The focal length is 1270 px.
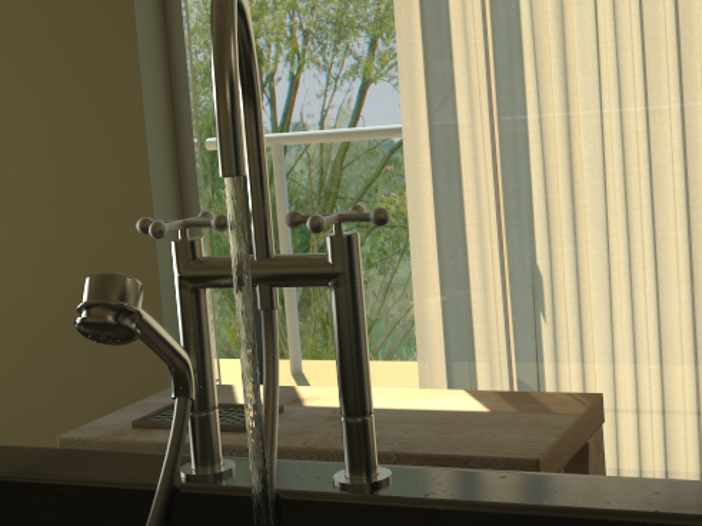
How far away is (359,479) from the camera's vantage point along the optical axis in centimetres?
115

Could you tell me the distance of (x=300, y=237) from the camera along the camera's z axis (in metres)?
3.80

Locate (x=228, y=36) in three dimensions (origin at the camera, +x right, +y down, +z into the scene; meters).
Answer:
(-0.09, -0.17, 0.92)

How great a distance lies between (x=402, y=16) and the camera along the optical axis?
3341 mm

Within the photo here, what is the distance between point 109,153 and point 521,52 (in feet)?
4.40

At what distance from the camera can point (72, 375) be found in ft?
13.2

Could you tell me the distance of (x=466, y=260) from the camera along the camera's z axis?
11.0ft

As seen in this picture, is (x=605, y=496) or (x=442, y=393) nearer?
(x=605, y=496)

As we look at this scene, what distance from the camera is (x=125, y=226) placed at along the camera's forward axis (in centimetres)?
385

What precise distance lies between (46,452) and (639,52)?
2164mm

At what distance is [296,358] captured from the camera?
152 inches

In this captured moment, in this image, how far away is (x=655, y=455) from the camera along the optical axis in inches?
128

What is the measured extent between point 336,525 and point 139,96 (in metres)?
2.80

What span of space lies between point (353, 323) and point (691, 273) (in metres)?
2.16

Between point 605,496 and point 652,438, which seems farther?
point 652,438

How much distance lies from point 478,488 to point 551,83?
7.27 feet

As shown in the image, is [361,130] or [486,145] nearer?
[486,145]

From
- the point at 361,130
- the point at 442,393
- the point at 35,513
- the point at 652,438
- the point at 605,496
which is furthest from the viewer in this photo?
the point at 361,130

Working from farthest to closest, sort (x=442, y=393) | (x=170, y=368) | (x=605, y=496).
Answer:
(x=442, y=393) → (x=170, y=368) → (x=605, y=496)

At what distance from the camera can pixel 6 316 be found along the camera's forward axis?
13.4ft

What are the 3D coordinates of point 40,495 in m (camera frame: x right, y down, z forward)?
(-0.31, 0.23, 1.27)

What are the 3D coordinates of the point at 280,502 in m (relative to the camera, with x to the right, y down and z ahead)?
(-0.06, 0.21, 1.15)

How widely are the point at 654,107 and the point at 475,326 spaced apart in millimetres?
744
